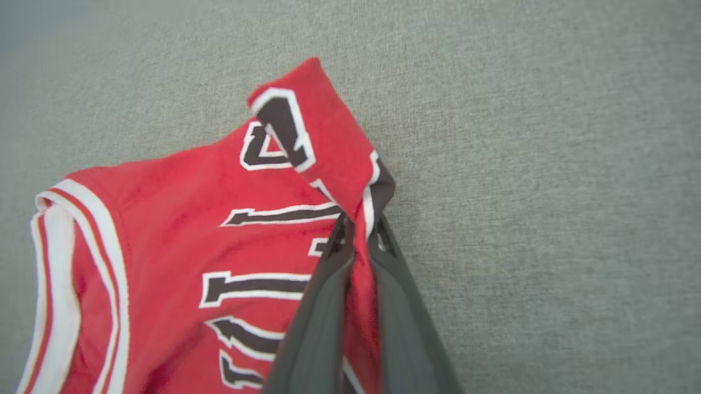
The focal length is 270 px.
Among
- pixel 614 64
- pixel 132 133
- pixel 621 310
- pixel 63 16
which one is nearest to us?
pixel 621 310

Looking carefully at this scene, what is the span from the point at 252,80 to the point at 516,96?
0.15 metres

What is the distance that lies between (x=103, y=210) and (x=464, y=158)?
195 mm

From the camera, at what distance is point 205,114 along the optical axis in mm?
178

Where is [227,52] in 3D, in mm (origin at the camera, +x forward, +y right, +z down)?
(190, -87, -104)

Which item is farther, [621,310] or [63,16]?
[63,16]

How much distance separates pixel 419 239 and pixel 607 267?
0.07 meters

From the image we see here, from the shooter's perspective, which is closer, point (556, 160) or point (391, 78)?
point (556, 160)

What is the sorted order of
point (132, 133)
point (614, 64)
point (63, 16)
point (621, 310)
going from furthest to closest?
point (63, 16) > point (132, 133) > point (614, 64) > point (621, 310)

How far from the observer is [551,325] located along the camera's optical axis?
0.10m

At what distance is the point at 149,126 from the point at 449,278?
22.0 cm

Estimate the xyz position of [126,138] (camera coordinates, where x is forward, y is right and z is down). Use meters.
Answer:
(0.195, -0.165, -0.044)

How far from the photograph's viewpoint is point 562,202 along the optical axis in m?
0.11

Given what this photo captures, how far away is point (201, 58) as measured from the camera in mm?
196

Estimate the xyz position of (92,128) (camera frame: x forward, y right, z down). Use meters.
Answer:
(0.213, -0.211, -0.057)

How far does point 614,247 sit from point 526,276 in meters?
0.04

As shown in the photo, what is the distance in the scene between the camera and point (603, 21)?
12.7 centimetres

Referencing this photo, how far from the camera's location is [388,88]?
147 millimetres

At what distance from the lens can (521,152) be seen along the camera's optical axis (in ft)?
0.40

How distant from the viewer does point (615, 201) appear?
0.11 meters

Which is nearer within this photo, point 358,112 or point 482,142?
point 482,142

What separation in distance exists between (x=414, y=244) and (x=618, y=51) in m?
0.14

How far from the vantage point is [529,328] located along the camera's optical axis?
0.11 meters
